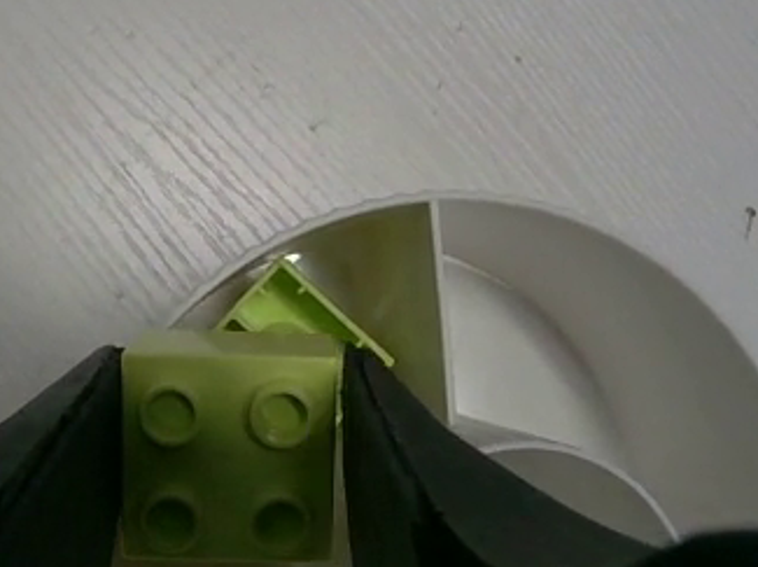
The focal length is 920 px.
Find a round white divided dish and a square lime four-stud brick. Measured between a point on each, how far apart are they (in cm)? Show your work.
Round white divided dish: pixel (539, 334), depth ≈ 26.8 cm
Square lime four-stud brick: pixel (229, 411), depth ≈ 14.2 cm
Gap across the image ≈ 8.5 cm
Depth gap = 26.8 - 14.2 = 12.6 cm
Total distance = √(gap across the image² + depth gap²) = √(8.5² + 12.6²) = 15.2 cm
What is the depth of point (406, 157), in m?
0.269
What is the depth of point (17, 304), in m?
0.249
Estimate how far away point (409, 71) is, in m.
0.271
